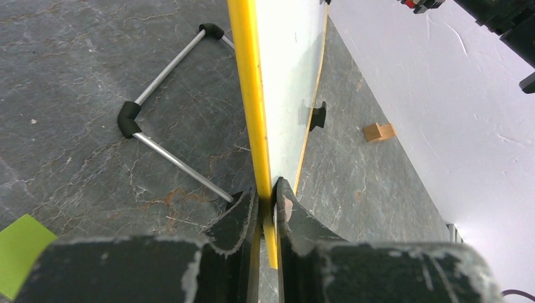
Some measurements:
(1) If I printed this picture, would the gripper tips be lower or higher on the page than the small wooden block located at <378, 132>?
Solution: lower
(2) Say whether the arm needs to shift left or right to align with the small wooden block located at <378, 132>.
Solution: right
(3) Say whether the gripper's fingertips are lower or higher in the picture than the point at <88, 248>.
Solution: higher
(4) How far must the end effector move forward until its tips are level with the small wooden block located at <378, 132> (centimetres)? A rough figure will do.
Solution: 22
